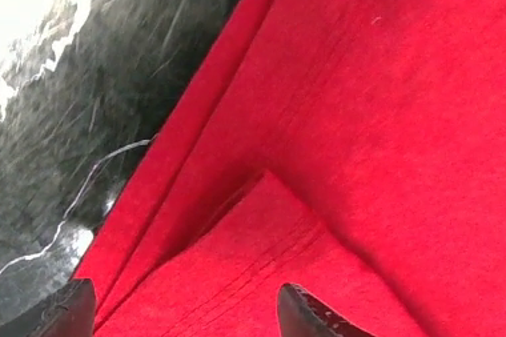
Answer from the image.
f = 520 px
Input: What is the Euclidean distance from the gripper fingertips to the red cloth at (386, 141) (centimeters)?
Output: 7.5 centimeters
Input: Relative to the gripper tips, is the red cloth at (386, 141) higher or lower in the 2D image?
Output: higher
